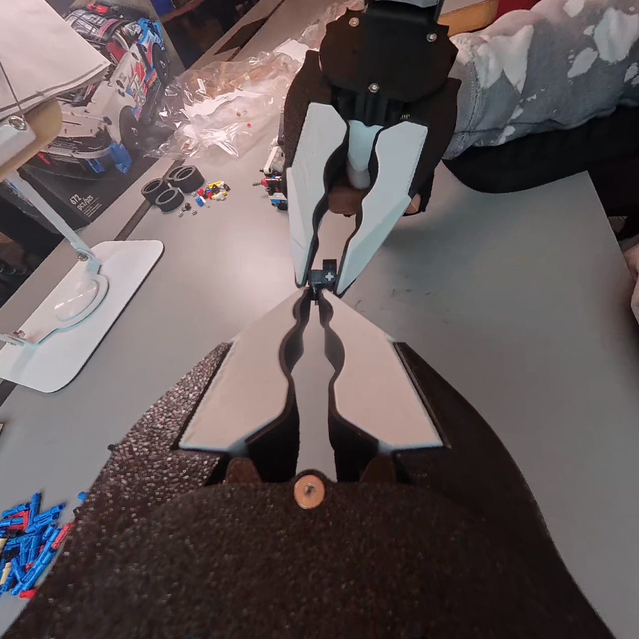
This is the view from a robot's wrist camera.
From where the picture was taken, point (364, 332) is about 102 mm away.
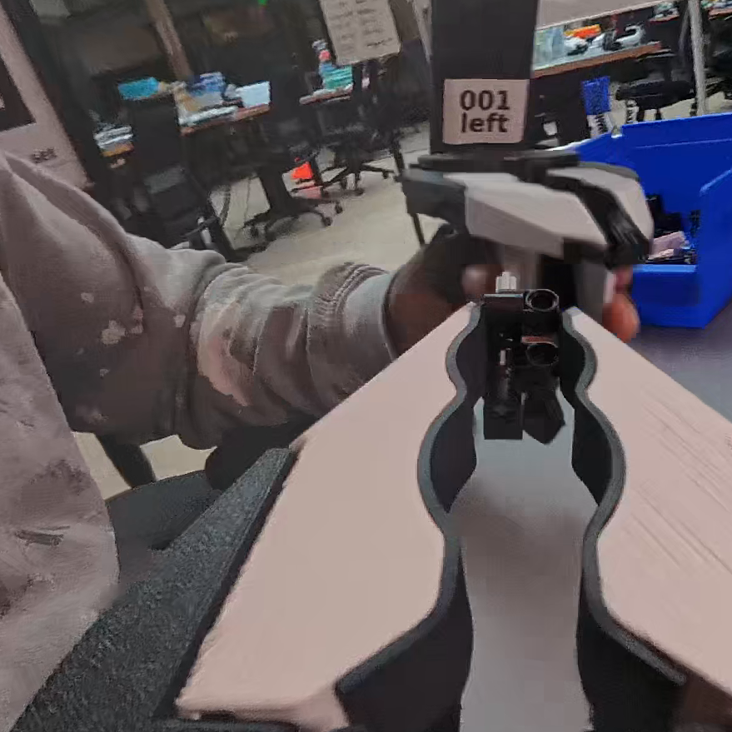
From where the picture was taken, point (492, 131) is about 315 mm away.
